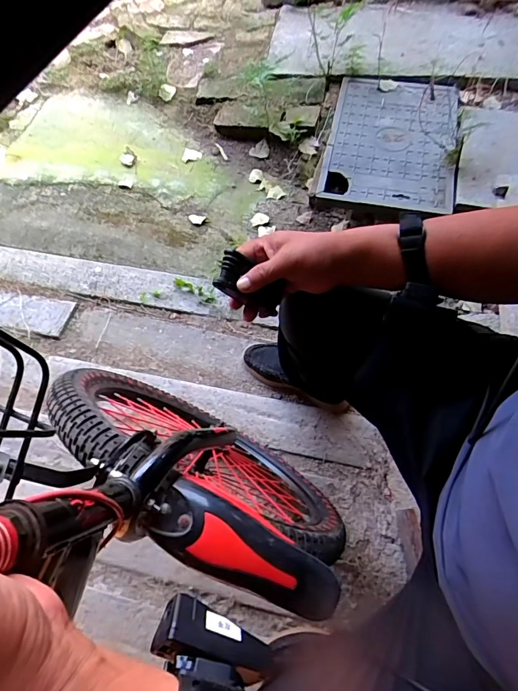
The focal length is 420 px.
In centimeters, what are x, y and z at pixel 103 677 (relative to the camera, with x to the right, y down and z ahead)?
(-7.5, 16.0, 20.4)

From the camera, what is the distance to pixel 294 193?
134.4cm

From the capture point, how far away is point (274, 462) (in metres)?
0.843

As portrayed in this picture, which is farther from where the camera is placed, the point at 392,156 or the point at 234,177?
the point at 234,177

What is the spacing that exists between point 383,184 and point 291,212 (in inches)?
11.24

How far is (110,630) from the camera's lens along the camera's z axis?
779 millimetres

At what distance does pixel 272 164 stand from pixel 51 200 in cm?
74.2

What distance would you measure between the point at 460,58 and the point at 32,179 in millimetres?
1432

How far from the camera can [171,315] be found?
1099 mm

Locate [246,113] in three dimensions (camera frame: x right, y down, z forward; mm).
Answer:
(-40, -758, 1376)

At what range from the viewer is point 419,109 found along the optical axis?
4.101 ft

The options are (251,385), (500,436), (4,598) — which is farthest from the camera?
(251,385)

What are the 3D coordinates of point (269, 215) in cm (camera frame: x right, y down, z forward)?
(3.4, -41.2, 133.3)

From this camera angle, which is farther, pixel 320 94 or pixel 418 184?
pixel 320 94

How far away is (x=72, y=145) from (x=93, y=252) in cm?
58.4

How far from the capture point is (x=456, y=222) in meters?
0.414

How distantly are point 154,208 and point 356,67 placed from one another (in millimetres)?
784

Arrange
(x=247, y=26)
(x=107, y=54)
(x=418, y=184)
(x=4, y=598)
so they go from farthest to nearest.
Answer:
(x=107, y=54) > (x=247, y=26) > (x=418, y=184) > (x=4, y=598)

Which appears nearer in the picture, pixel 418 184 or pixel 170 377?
pixel 170 377

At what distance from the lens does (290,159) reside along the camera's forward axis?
135.7 centimetres

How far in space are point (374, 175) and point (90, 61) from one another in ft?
4.487

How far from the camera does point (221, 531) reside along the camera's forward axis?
16.02 inches

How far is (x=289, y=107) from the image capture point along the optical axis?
1375 mm
